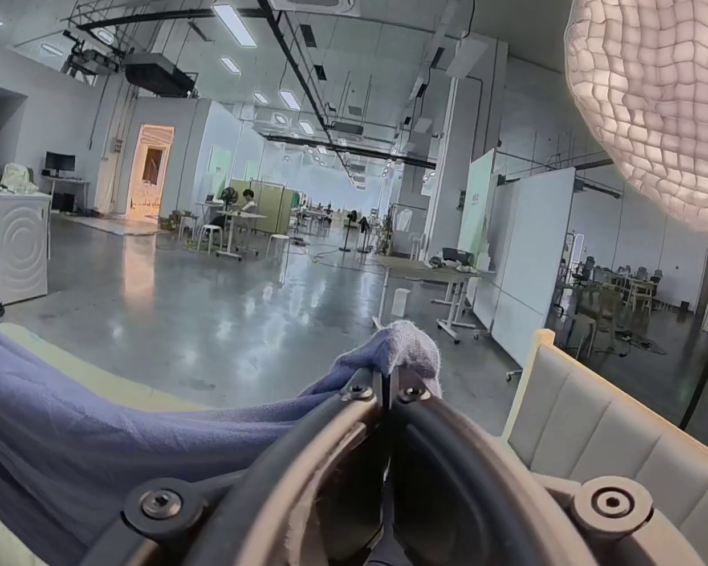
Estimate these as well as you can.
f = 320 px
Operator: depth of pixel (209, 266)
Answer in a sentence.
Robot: It's 4.42 m away.
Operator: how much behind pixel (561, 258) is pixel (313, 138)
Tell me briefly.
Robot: 4.89 m.
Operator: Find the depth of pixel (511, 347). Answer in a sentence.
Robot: I'd estimate 2.75 m.
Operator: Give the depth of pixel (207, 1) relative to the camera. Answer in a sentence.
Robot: Pixel (207, 1) sits about 3.53 m away.
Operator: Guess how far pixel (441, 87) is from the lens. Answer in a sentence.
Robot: Pixel (441, 87) sits about 5.73 m away.
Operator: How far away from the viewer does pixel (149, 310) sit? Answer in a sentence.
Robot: Pixel (149, 310) sits about 2.61 m away.
